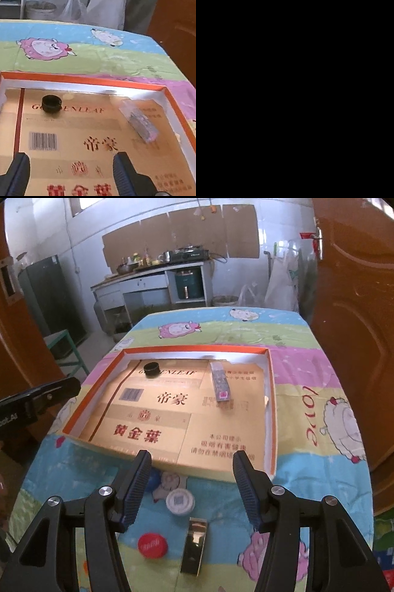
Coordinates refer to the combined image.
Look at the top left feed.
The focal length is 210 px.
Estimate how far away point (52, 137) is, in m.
0.274
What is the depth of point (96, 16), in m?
1.427
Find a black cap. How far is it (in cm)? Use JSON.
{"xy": [52, 103], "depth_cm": 31.3}
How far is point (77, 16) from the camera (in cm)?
125.5
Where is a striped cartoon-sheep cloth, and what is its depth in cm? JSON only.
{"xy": [85, 56], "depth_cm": 46.1}
